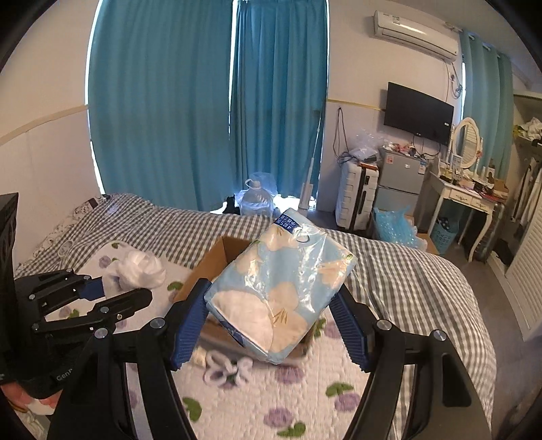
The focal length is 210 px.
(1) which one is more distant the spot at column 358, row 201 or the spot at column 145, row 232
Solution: spot at column 358, row 201
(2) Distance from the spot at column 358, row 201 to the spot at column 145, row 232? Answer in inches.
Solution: 60.5
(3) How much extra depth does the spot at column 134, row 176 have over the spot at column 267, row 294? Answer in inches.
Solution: 36.2
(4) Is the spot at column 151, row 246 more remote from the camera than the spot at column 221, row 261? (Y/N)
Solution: Y
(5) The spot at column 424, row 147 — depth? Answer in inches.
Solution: 58.0
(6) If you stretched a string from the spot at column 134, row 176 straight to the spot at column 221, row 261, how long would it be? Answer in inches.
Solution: 39.0
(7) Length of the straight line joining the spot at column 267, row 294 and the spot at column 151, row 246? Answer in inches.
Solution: 22.1
